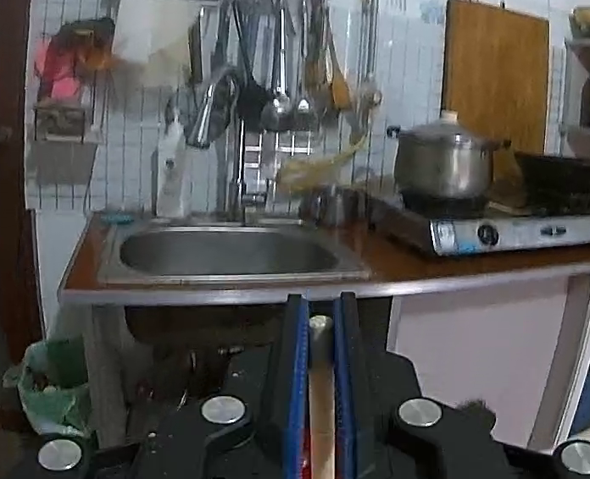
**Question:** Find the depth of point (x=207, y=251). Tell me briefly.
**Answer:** 44.0 in or so.

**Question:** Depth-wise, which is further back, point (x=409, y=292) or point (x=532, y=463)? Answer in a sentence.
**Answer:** Point (x=409, y=292) lies farther out.

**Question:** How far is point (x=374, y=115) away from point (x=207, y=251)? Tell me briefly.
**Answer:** Approximately 25.9 in.

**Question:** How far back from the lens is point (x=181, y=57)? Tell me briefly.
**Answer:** Around 47.1 in.

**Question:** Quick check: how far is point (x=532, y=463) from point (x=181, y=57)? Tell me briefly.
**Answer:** About 49.7 in.

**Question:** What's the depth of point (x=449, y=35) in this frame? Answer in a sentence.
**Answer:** Its depth is about 58.1 in.

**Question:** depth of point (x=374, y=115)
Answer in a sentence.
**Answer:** The camera is 57.4 in from point (x=374, y=115).

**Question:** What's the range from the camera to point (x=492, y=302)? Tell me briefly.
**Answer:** Maybe 44.3 in.

